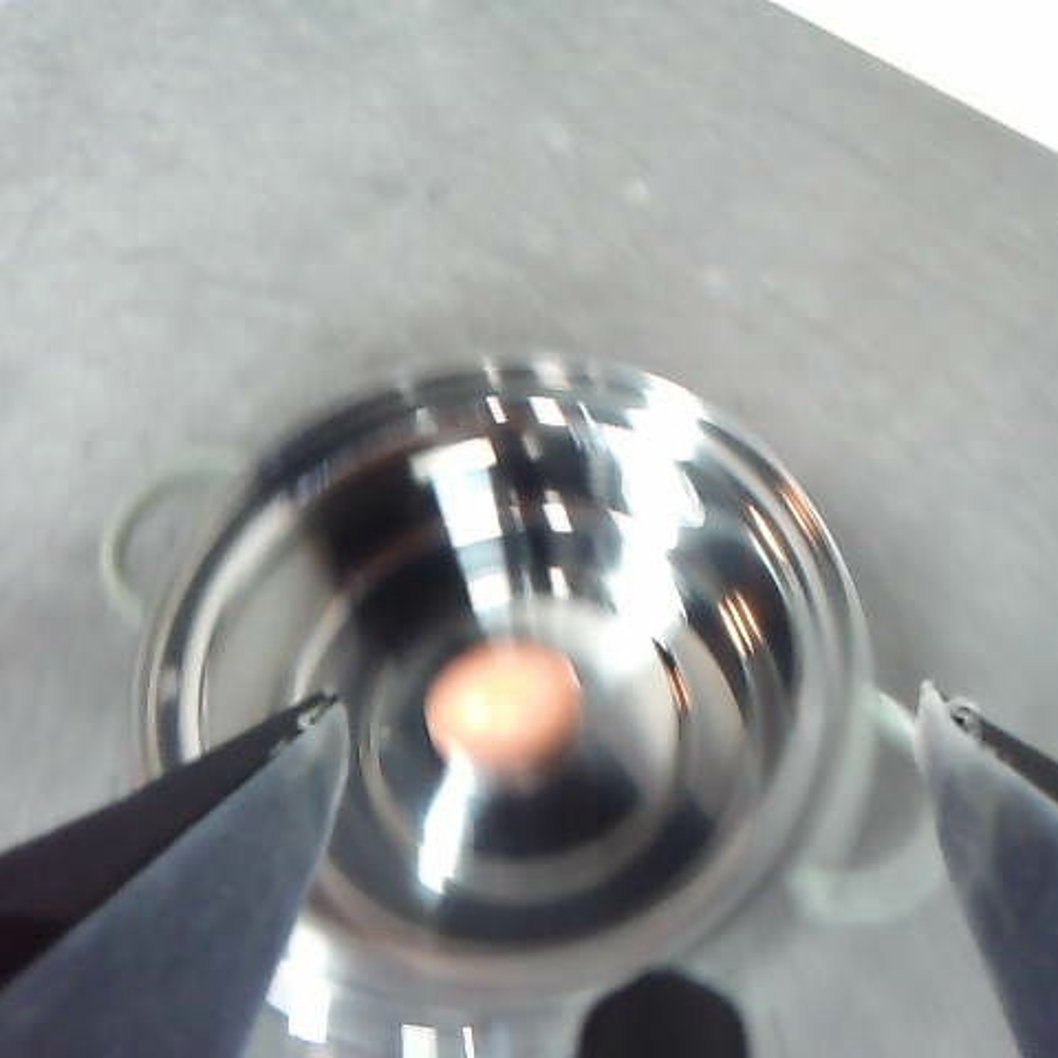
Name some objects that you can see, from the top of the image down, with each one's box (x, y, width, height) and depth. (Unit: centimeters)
1. shiny metal pot: [141, 361, 741, 695], 40.0 cm
2. orange round object: [425, 641, 157, 133], 35.5 cm

